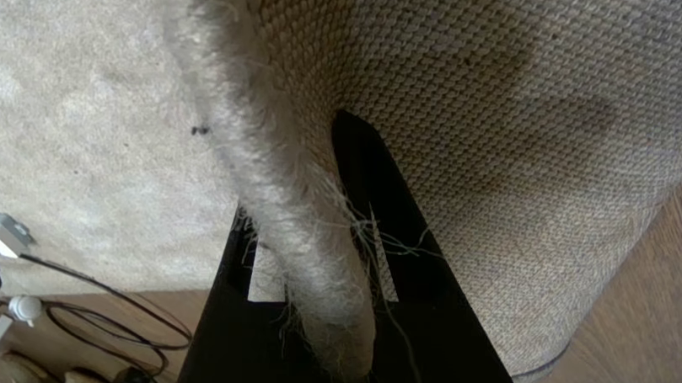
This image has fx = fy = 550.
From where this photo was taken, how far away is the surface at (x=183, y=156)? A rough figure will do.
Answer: 48 cm
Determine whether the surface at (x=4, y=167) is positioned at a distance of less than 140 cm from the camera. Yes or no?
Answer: yes
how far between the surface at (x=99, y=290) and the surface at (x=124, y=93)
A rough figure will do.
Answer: 53 cm
